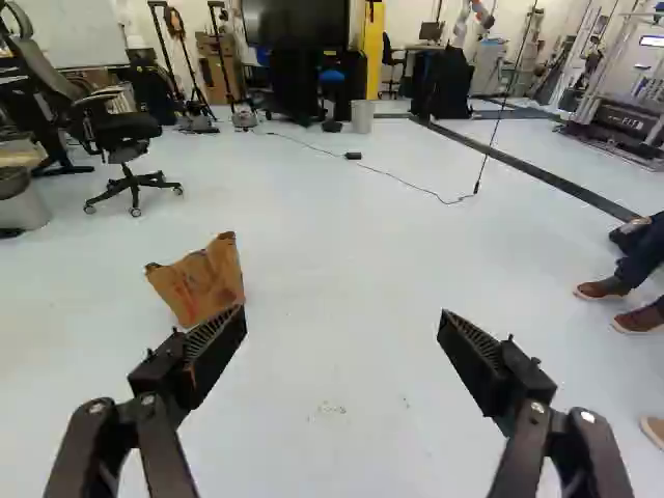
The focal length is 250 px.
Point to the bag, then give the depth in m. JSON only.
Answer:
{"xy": [202, 278], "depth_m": 1.099}

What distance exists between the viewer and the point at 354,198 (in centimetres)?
218.7

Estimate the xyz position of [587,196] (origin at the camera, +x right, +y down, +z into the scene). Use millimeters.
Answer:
(2366, -613, 2320)

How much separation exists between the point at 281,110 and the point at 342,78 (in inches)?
48.29

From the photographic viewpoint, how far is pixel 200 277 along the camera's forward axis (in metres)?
1.088

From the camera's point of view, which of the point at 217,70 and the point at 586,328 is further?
the point at 217,70

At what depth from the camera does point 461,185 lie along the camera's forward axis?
2.446m

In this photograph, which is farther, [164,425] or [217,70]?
[217,70]

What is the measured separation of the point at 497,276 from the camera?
148.1 cm

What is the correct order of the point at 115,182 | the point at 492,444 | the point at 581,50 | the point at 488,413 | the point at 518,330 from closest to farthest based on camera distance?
the point at 488,413, the point at 492,444, the point at 518,330, the point at 115,182, the point at 581,50

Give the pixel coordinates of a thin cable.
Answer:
(408, 184)

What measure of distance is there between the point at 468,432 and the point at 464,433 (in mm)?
17

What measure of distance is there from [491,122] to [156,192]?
522.0 cm

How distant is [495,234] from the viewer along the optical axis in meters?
1.811

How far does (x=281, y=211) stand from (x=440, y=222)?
1.257 m

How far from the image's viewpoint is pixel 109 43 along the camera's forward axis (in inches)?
130.44

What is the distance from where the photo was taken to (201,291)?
111.2cm

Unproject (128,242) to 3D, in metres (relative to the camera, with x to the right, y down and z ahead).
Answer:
(-1.439, -0.121, 1.636)

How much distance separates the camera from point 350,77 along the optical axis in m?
3.589
